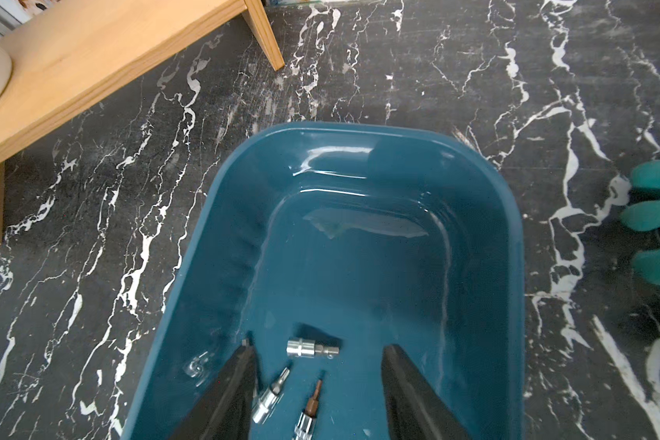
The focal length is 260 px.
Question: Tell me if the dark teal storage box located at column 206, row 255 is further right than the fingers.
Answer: no

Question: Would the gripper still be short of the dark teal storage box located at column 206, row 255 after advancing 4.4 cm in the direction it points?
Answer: yes

